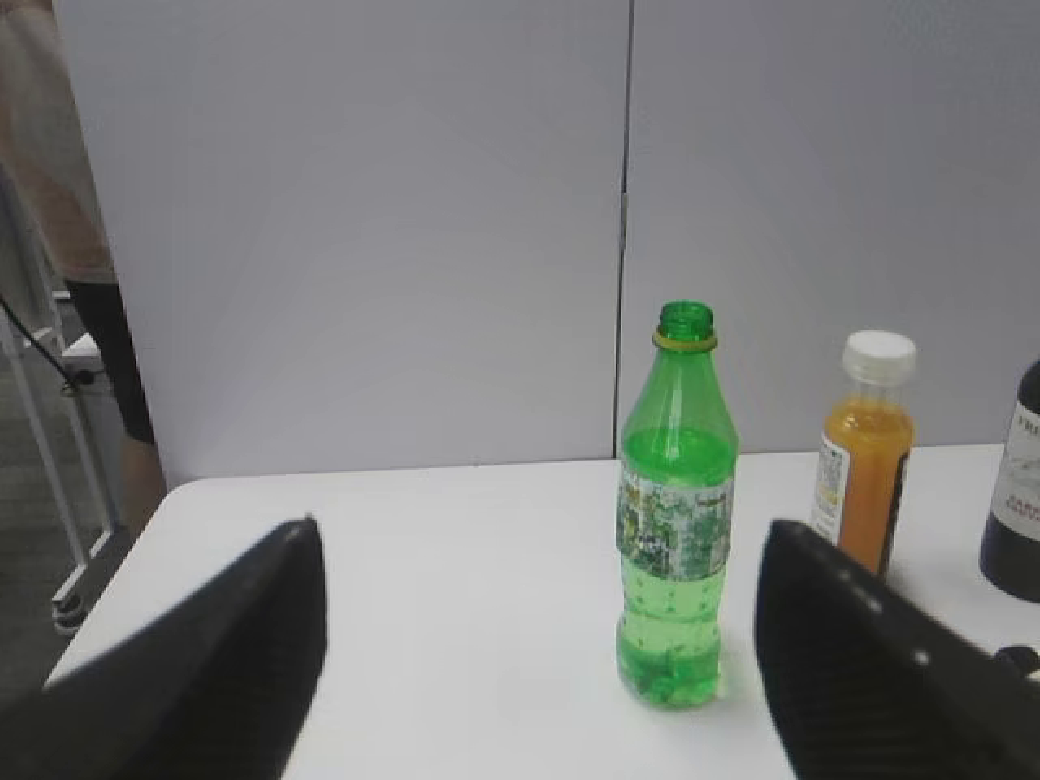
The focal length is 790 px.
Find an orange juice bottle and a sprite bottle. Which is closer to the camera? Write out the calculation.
Orange juice bottle: pixel (868, 431), depth ≈ 46.8 cm
Sprite bottle: pixel (680, 446), depth ≈ 38.9 cm
Compare the depths: 38.9 < 46.8
Closer to the camera: sprite bottle
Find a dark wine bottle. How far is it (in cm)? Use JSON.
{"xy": [1009, 559], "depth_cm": 53.2}
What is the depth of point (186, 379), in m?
0.63
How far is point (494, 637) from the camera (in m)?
0.50
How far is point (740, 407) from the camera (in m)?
0.69
